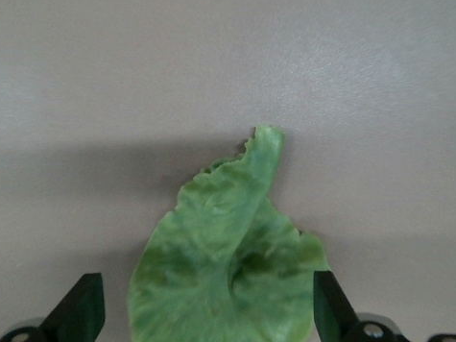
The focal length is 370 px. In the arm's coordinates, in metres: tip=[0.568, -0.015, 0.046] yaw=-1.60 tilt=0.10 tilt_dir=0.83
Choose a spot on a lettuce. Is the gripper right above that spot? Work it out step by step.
Lettuce: at (227, 287)
Where the gripper would land: (216, 257)
Gap right in the image ≈ 0.004 m
Gap up in the image ≈ -0.017 m
Image right, in the arm's axes = (cos(yaw), sin(yaw)) = (cos(-1.60), sin(-1.60)) = (-0.029, -1.000)
Image up, in the arm's axes = (-sin(yaw), cos(yaw)) = (1.000, -0.029)
Move = gap right × image right + gap up × image up = 0.004 × (-0.029, -1.000) + (-0.017) × (1.000, -0.029) = (-0.017, -0.004) m
Goal = tip + move = (0.568, -0.015) + (-0.017, -0.004) = (0.551, -0.019) m
Distance to move = √((-0.017)² + (-0.004)²) = 0.017 m
Lined up (within 0.02 m)? 0.017 < 0.02, so yes
